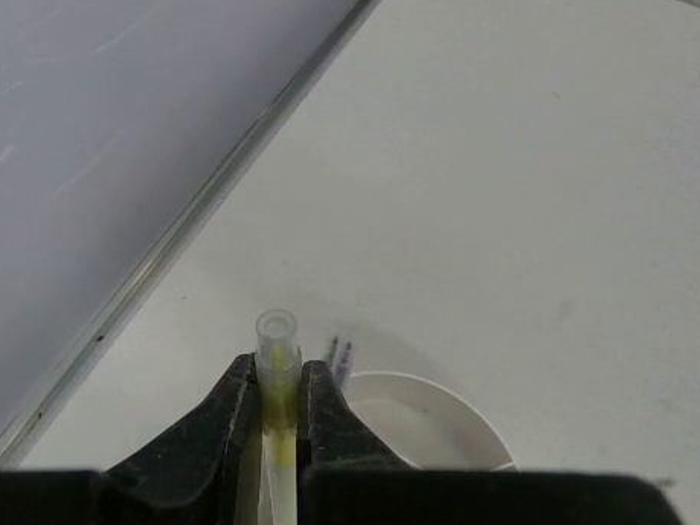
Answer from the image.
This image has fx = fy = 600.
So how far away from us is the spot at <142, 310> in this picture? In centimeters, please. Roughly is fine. ~44 cm
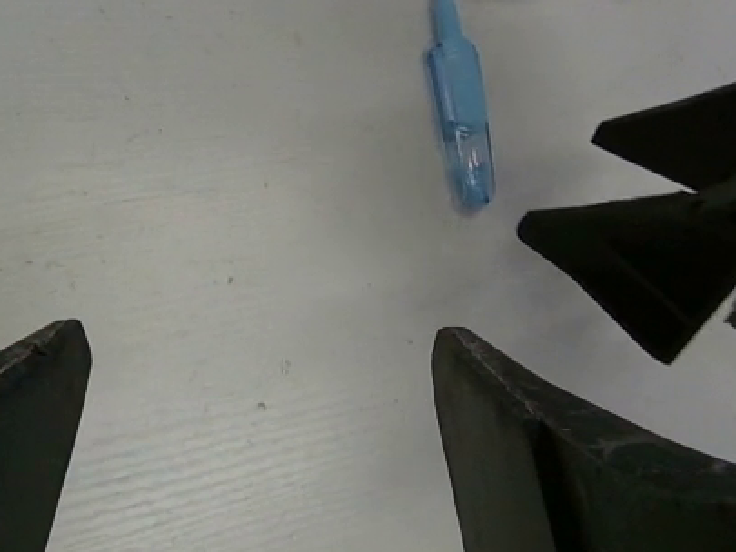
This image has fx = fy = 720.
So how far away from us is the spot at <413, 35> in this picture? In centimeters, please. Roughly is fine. ~37 cm
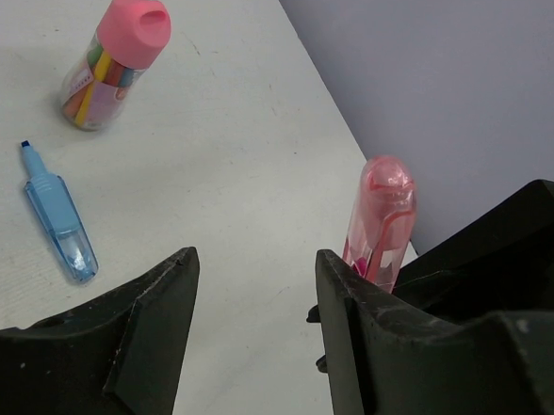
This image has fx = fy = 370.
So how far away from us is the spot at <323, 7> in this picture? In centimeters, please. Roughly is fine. ~69 cm
